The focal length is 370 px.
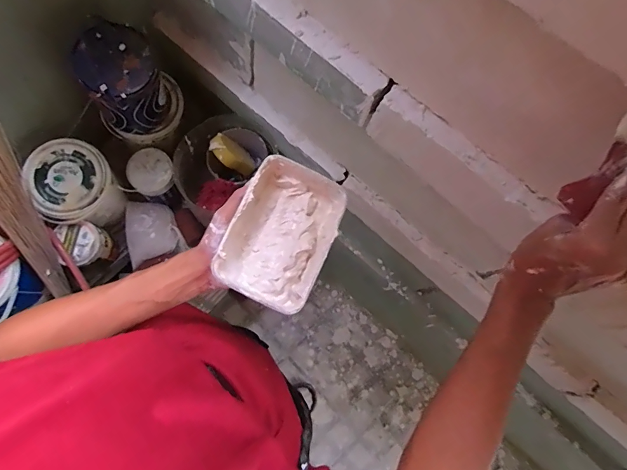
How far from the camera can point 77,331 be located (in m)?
0.38

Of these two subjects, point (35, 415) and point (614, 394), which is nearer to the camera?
point (35, 415)

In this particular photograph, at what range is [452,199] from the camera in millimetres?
588

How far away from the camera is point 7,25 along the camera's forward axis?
0.60 meters

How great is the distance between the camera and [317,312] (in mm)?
1503

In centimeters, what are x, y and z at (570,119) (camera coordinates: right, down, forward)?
(28.9, -13.1, 45.3)

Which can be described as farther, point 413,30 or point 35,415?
point 413,30

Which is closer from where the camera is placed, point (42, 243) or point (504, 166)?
point (504, 166)

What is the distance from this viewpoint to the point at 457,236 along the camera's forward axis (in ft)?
2.45

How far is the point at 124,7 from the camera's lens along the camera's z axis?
0.71 meters

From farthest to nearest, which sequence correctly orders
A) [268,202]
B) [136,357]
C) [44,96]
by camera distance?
[44,96], [268,202], [136,357]

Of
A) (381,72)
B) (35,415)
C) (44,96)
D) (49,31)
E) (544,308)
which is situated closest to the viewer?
(35,415)

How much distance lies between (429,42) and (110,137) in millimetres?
865

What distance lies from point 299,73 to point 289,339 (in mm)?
1100

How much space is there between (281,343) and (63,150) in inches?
39.68

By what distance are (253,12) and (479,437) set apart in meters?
0.61

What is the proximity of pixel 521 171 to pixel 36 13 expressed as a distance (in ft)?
2.75

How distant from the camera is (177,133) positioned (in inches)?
33.94

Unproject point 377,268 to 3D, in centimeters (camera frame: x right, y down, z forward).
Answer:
(17.1, 9.2, 105.4)

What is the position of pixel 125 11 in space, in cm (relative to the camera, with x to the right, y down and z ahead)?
(-37.5, -44.4, 71.5)

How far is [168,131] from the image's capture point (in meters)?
0.85

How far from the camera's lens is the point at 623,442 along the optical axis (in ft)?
2.84

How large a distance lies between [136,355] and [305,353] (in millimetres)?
1183
